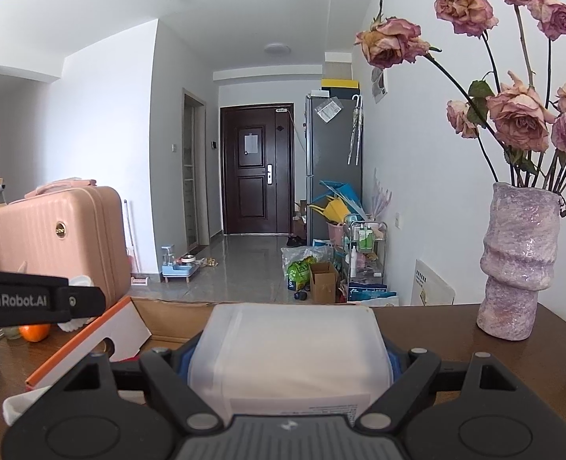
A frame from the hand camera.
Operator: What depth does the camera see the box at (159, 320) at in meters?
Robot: 0.39 m.
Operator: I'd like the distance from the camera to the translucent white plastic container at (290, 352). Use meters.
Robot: 0.10 m.
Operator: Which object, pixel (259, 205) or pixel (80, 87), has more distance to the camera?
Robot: Pixel (259, 205).
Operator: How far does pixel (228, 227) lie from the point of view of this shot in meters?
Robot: 4.81 m.
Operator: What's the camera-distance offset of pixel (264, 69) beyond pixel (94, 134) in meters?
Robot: 1.56 m.
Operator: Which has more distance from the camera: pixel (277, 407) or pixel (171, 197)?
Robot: Pixel (171, 197).
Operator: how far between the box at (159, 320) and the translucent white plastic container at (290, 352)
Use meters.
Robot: 0.35 m.
